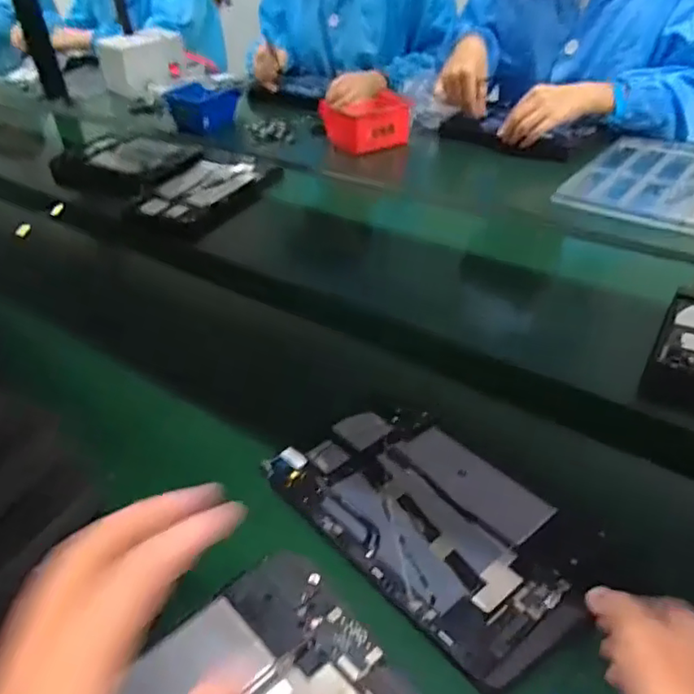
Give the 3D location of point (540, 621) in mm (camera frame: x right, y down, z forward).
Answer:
(128, 183, 367)

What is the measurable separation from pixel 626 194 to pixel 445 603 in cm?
73.8

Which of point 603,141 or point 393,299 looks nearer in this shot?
point 603,141

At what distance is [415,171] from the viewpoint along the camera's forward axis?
3.996ft

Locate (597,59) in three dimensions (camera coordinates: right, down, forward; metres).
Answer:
(0.433, -0.482, 1.134)

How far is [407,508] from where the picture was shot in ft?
1.47

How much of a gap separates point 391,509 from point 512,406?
0.26 meters

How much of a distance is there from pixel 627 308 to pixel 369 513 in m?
1.00

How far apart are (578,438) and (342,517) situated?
0.32m

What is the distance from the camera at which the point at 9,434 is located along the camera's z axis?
257mm

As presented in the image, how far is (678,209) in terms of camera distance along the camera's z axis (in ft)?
2.87

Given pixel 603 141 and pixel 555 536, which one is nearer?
pixel 555 536

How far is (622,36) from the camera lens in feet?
3.61

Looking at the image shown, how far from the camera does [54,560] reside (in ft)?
0.56

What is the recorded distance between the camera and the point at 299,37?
1426mm

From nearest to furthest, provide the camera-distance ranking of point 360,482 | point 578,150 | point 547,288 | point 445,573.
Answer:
1. point 445,573
2. point 360,482
3. point 578,150
4. point 547,288

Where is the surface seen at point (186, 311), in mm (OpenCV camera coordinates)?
(-214, -40, 782)

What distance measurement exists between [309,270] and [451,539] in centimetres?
123.1

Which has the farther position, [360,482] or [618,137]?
[618,137]

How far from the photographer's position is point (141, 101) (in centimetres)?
134.7

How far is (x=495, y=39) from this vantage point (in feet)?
3.90

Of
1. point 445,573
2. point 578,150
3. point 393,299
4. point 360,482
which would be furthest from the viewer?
point 393,299

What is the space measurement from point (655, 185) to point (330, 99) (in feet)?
2.08
